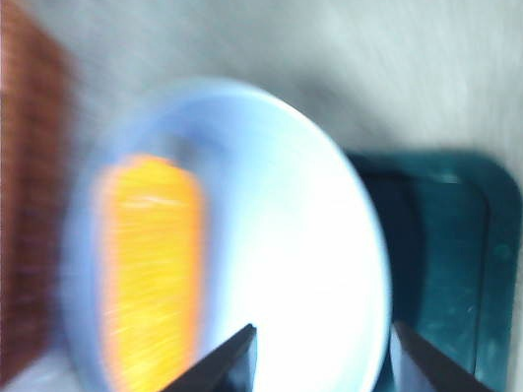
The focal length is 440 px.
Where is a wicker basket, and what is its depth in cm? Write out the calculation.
Location: (30, 192)
Edges: (35, 24), (35, 358)
Size in pixels = 358 - 24 = 334 px
True size ≈ 23.0 cm
Depth = focal length · true size / size in pixels = 440 · 23.0 / 334 = 30.3 cm
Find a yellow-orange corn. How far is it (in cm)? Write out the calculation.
Location: (149, 272)
Edges: (102, 280), (201, 281)
Size in pixels = √((201 - 102)² + (281 - 280)²) = 99 px
True size ≈ 4.9 cm
Depth = focal length · true size / size in pixels = 440 · 4.9 / 99 = 21.8 cm
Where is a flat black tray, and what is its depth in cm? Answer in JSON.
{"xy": [463, 262], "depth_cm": 18.8}
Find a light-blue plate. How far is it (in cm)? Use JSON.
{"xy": [296, 292], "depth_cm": 22.4}
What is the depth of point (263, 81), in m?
0.25
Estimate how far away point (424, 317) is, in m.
0.20
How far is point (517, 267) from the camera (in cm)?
18.0
